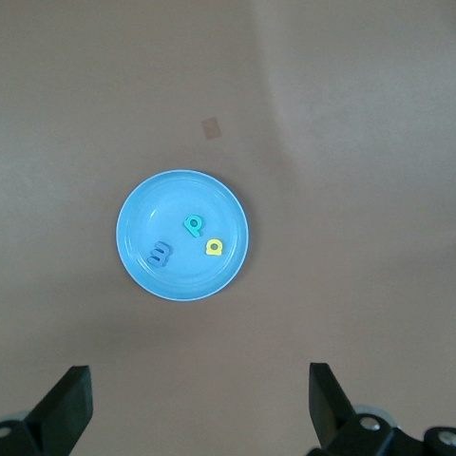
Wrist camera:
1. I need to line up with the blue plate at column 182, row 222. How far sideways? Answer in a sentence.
I'd say 2.2 in left.
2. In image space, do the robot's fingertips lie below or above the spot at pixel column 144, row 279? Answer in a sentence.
The robot's fingertips appear below the spot at pixel column 144, row 279 in the frame.
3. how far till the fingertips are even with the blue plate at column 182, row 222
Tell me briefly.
16.1 in.
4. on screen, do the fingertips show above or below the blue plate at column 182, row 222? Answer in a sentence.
The fingertips appear below the blue plate at column 182, row 222 in the photo.
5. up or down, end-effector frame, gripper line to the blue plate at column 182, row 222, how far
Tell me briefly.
1.6 in up in the tool frame.
